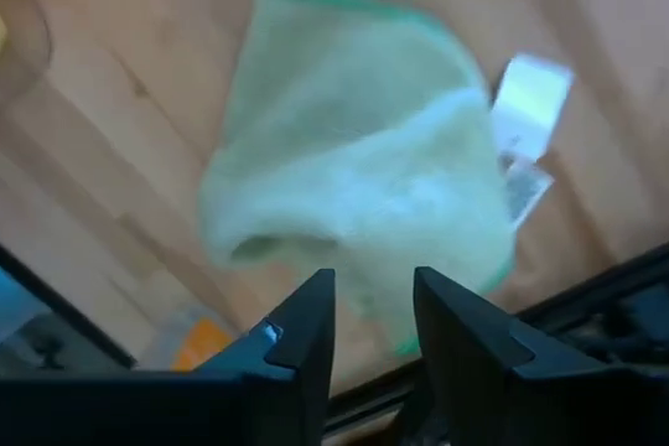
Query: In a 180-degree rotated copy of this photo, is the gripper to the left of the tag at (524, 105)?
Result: No.
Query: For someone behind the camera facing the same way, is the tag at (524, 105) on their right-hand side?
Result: Yes.
